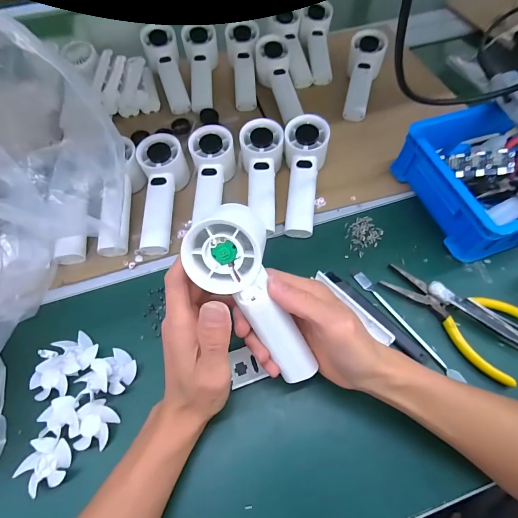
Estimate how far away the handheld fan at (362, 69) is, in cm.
51.4
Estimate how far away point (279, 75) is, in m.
0.498
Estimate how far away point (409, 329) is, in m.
0.333
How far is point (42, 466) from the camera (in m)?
0.271
